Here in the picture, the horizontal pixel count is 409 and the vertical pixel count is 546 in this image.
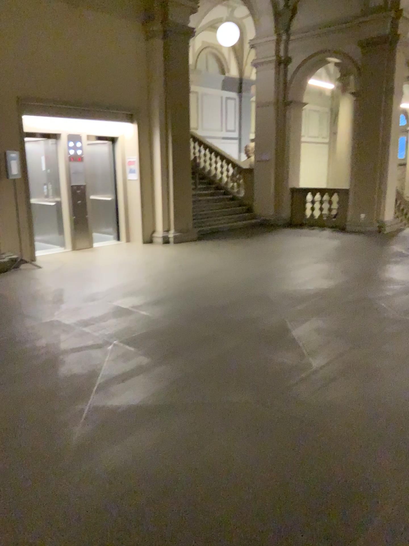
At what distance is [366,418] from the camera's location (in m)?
2.85

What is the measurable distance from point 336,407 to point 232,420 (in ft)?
2.31

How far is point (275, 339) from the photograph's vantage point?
4.17 m

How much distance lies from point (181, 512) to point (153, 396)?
112 cm

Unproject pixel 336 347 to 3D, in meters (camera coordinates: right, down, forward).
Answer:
(1.16, 0.70, 3.96)

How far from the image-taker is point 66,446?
2592mm

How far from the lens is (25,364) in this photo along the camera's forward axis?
367 centimetres

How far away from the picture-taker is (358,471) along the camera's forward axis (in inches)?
92.4

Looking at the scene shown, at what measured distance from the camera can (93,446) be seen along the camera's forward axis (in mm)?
2590

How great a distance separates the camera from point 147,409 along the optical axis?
2.99 metres

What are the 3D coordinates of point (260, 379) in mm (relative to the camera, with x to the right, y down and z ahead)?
(419, 839, 3391)

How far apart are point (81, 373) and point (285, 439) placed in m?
1.67

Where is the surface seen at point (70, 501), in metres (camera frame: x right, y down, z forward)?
(-0.63, 1.11, 2.16)

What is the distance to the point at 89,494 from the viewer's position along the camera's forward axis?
220 cm

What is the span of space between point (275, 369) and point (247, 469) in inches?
49.3

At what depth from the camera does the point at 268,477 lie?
2.32 m
